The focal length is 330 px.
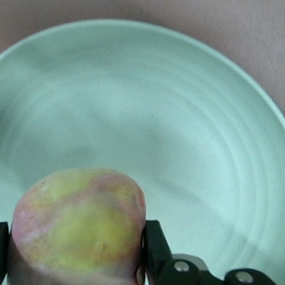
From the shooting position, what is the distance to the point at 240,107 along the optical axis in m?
0.193

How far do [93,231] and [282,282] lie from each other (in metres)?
0.134

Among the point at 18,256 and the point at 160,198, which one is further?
the point at 160,198

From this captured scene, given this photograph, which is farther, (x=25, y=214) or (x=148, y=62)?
(x=148, y=62)

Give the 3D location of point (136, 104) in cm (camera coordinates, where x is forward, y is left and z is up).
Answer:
(20.2, 0.4, 2.4)

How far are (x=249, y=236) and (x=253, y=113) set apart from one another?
7.8 centimetres

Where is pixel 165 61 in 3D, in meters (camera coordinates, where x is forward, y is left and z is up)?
(0.189, -0.013, 0.046)

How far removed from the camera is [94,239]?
0.128 m

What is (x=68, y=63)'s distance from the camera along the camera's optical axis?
194 mm

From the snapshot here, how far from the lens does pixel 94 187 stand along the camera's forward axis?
0.141m

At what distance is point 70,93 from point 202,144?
3.43 inches

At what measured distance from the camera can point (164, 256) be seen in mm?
132

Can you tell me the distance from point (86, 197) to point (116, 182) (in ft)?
0.053

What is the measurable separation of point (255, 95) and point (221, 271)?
0.117 m

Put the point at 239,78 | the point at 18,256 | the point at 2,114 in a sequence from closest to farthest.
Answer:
the point at 18,256 → the point at 239,78 → the point at 2,114

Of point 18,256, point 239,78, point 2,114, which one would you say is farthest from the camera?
point 2,114

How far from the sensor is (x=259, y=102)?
0.186 m

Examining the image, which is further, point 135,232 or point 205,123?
point 205,123

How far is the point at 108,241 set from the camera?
130 millimetres

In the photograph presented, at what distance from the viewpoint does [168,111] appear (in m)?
0.202

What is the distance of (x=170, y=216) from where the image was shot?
0.723 feet

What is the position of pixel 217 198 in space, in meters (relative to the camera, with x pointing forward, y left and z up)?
(0.214, -0.046, -0.035)
